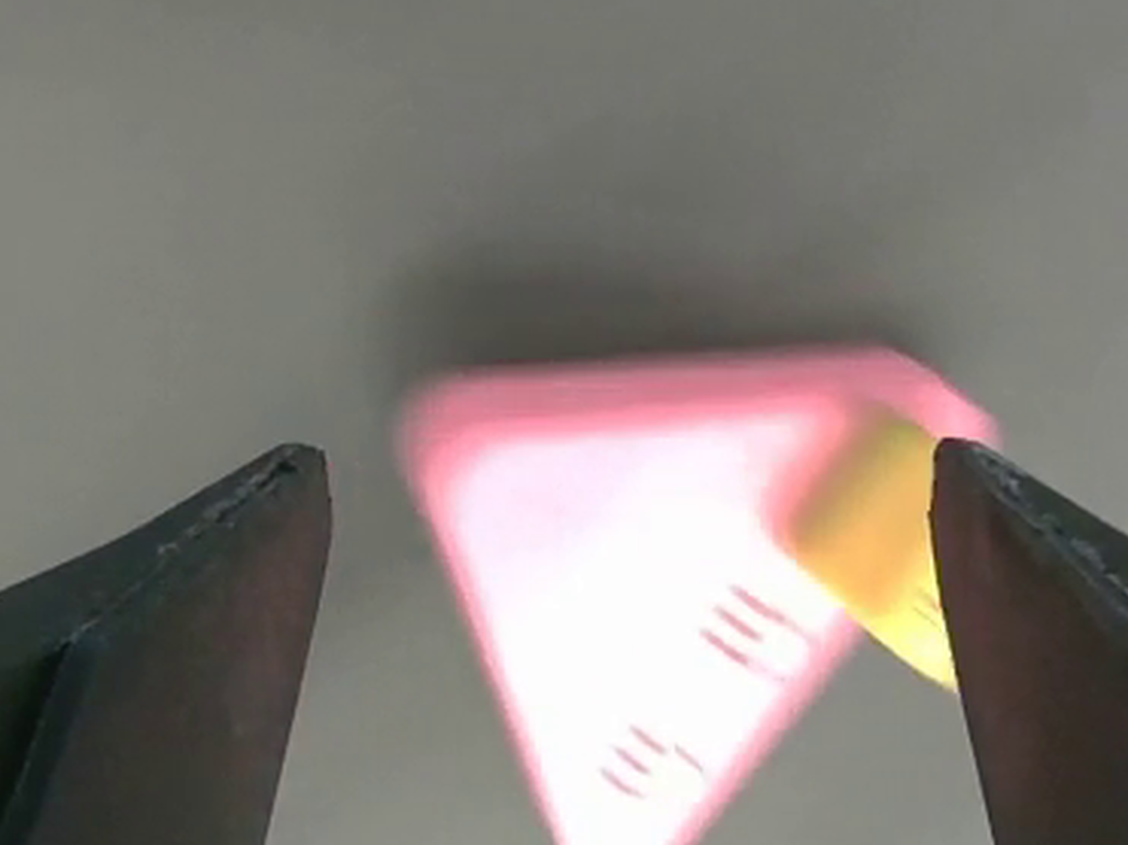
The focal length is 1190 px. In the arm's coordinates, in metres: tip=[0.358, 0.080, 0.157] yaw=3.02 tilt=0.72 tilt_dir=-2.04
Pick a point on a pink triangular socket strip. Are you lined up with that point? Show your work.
Pink triangular socket strip: pixel (606, 500)
Spot straight below the gripper: (464, 281)
Error right in the image ≈ 0.023 m
Error up in the image ≈ -0.042 m
Image right, in the arm's axes = (cos(yaw), sin(yaw)) = (cos(3.02), sin(3.02)) = (-0.993, 0.121)
Image up, in the arm's axes = (-sin(yaw), cos(yaw)) = (-0.121, -0.993)
Move = error right × image right + error up × image up = 0.023 × (-0.993, 0.121) + (-0.042) × (-0.121, -0.993) = (-0.018, 0.044) m
New position = tip + move = (0.358, 0.080) + (-0.018, 0.044) = (0.340, 0.124) m
Length of the move = √((-0.018)² + 0.044²) = 0.048 m
Lined up (within 0.02 m)? 0.048 ≥ 0.02, so no
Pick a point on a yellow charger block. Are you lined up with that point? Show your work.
Yellow charger block: pixel (861, 542)
Spot straight below the gripper: (464, 281)
Error right in the image ≈ 0.076 m
Error up in the image ≈ -0.051 m
Image right, in the arm's axes = (cos(yaw), sin(yaw)) = (cos(3.02), sin(3.02)) = (-0.993, 0.121)
Image up, in the arm's axes = (-sin(yaw), cos(yaw)) = (-0.121, -0.993)
Move = error right × image right + error up × image up = 0.076 × (-0.993, 0.121) + (-0.051) × (-0.121, -0.993) = (-0.069, 0.060) m
New position = tip + move = (0.358, 0.080) + (-0.069, 0.060) = (0.289, 0.140) m
Length of the move = √((-0.069)² + 0.060²) = 0.091 m
Lined up (within 0.02 m)? 0.091 ≥ 0.02, so no
